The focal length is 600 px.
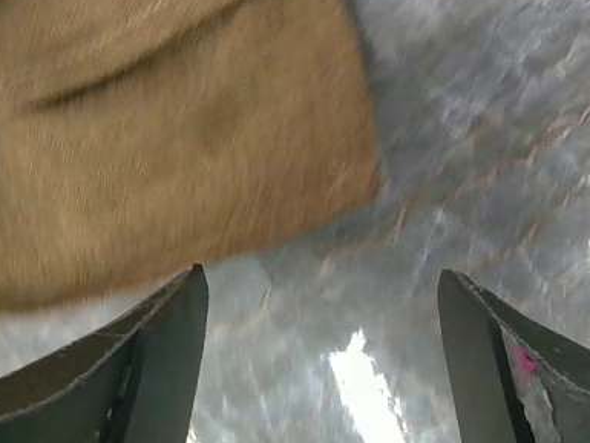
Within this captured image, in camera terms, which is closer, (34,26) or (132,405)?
(132,405)

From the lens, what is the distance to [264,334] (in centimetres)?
17.8

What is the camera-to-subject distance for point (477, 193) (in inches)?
6.01

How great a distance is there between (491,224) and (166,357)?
8.8cm

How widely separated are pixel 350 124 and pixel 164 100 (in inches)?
2.11

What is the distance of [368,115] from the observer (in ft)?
0.468

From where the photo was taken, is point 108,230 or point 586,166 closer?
point 586,166

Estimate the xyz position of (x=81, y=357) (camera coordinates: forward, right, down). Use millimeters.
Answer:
(95, -33, 21)

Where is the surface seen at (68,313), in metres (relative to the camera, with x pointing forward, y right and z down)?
(0.200, -0.074, 0.030)

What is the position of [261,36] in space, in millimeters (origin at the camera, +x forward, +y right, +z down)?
(159, -9, -50)

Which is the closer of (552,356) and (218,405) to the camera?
(552,356)

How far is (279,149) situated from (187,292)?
0.048 metres

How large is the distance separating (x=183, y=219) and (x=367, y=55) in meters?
0.071

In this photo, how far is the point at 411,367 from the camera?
16.5 centimetres

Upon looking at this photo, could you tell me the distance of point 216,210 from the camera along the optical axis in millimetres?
171

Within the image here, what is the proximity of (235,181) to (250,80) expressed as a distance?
0.028 metres

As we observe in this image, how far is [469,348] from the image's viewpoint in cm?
11.8

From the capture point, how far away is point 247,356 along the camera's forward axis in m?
0.181

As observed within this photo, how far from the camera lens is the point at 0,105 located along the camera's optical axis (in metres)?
0.168

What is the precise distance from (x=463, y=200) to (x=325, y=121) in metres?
0.041

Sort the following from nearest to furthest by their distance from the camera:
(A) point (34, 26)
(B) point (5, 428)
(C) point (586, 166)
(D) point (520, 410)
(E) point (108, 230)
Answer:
1. (B) point (5, 428)
2. (D) point (520, 410)
3. (C) point (586, 166)
4. (A) point (34, 26)
5. (E) point (108, 230)

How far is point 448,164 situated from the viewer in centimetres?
15.4

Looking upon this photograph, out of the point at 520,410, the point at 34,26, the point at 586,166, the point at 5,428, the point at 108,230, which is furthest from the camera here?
the point at 108,230
